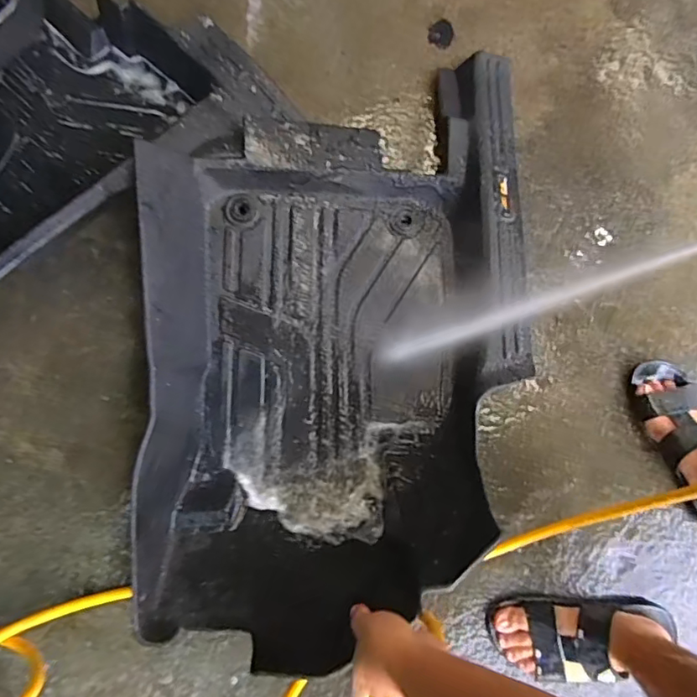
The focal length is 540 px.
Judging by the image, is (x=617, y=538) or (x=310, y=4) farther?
(x=310, y=4)

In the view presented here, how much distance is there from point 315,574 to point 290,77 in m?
0.91

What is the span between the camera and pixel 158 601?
78.4cm

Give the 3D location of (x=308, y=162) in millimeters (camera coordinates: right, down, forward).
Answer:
(-72, -328, 931)

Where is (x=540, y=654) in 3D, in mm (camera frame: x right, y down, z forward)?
(289, 461, 836)

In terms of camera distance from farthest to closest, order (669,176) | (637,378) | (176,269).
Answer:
(669,176) > (637,378) > (176,269)

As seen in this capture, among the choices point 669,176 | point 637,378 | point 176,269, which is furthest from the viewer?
point 669,176

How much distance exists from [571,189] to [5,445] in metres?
1.12

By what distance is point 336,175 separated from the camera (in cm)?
94.5

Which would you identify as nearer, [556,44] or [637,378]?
[637,378]

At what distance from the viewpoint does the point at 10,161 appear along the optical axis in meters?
1.01

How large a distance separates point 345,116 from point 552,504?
31.90 inches

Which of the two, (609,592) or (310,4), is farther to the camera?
(310,4)

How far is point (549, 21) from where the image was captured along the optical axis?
111.5cm

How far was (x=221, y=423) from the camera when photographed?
911 mm

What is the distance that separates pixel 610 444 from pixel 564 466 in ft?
0.30

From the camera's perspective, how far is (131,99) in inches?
41.27

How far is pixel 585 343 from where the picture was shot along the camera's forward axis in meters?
0.97

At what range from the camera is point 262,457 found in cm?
90.0

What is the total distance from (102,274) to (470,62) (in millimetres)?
798

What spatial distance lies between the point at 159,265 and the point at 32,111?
550 millimetres

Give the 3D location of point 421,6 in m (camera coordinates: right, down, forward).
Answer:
(0.153, -0.726, 1.122)

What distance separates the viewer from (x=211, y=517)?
86.6 cm
